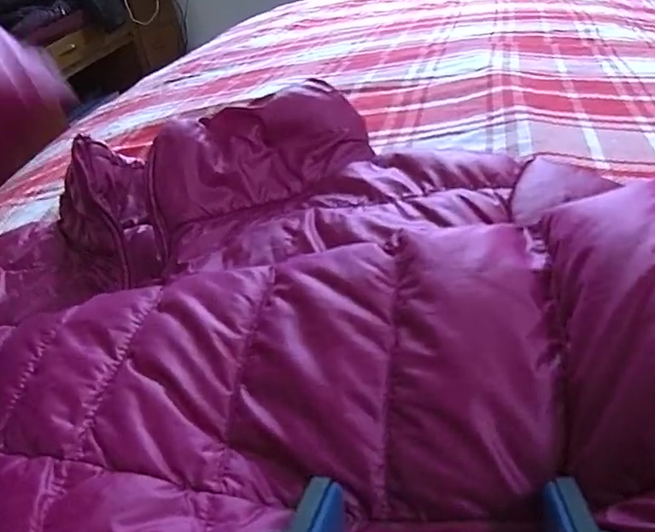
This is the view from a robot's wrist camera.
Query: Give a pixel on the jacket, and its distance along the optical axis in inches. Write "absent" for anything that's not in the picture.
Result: column 130, row 375, 6.1 in
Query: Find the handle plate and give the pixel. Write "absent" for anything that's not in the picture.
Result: absent
